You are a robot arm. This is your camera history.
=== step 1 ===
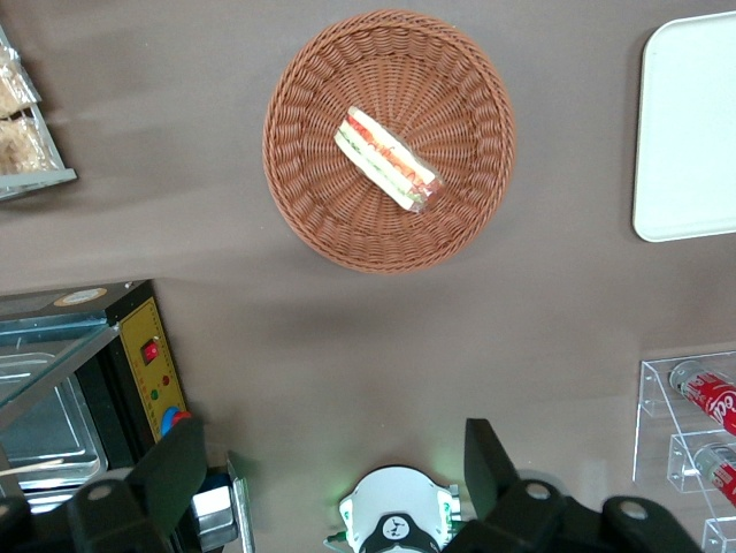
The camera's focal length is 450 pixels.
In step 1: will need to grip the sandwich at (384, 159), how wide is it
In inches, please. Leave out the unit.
2.0

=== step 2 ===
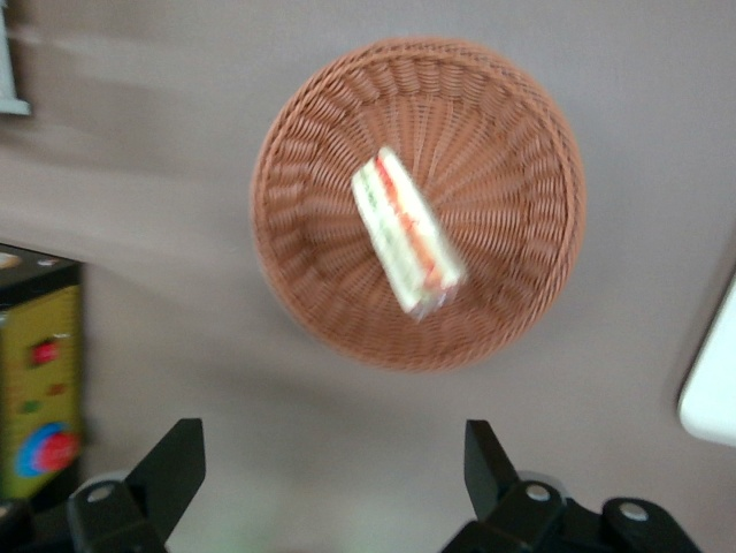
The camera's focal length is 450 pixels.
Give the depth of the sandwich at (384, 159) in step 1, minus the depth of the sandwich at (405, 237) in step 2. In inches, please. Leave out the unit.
5.1

